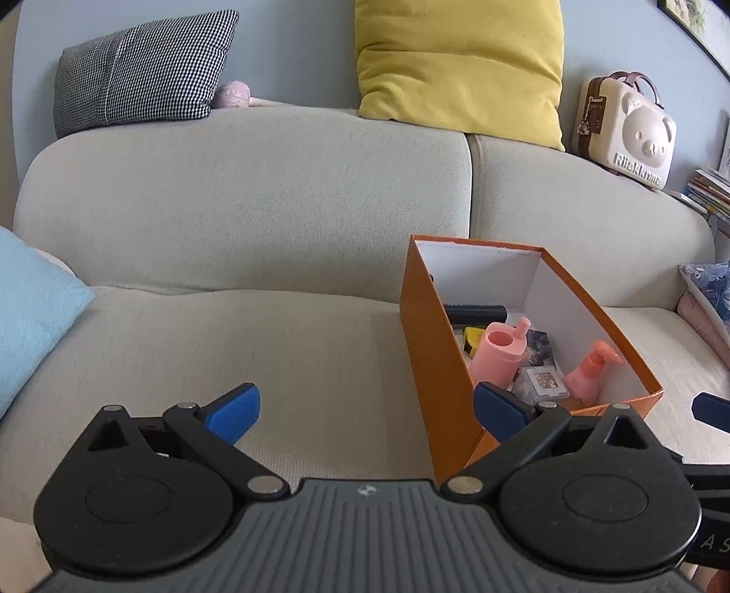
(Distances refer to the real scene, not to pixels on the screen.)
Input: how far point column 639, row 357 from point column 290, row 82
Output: Looks like 71.3 cm.
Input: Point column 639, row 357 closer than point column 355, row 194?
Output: yes
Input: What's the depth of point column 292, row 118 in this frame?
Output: That's 47.9 cm.
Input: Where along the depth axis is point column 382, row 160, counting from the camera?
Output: I'd say 50.2 cm.
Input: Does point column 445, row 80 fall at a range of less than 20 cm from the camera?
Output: no
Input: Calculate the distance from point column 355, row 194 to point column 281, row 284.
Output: Looks like 18.5 cm.
